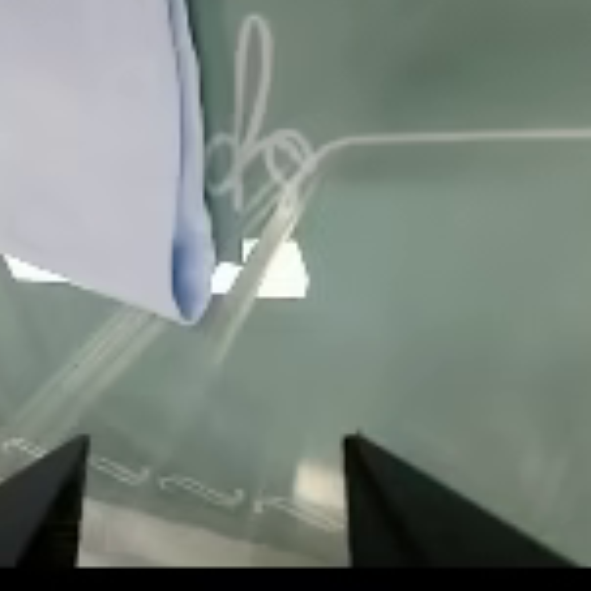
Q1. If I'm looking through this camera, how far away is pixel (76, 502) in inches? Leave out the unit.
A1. 7.0

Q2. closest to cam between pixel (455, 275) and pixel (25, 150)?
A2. pixel (455, 275)

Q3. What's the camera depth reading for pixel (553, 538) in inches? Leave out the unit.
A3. 9.6

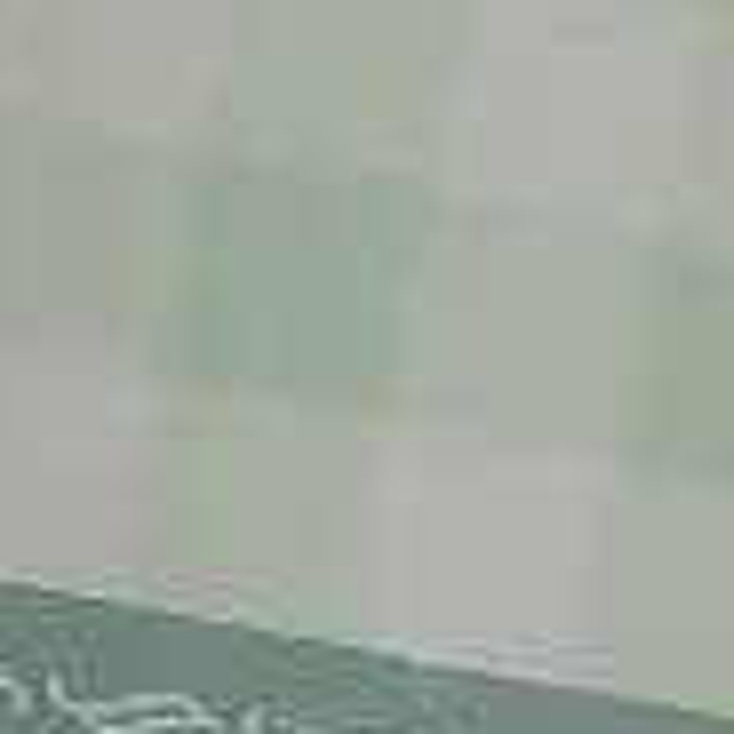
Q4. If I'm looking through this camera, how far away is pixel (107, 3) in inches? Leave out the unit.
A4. 12.4

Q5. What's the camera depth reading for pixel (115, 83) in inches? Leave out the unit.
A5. 12.4

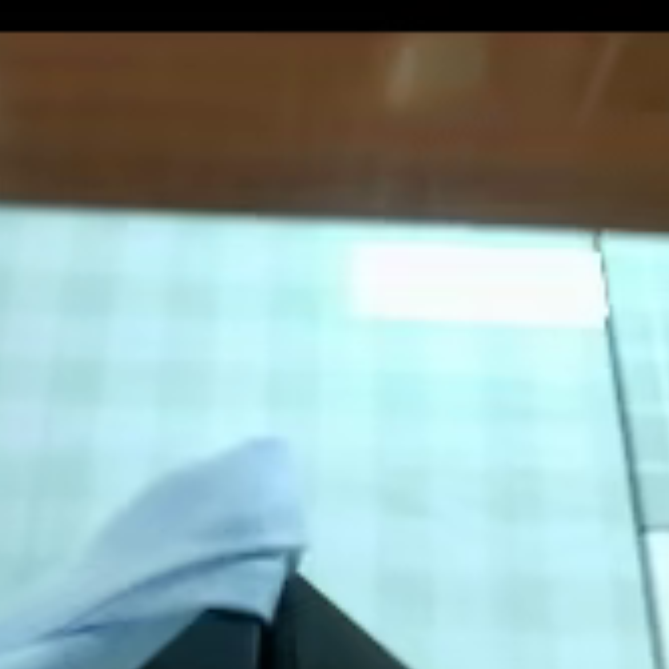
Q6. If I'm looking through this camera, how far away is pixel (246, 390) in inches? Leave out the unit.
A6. 26.4

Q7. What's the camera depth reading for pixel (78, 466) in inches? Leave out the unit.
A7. 24.7

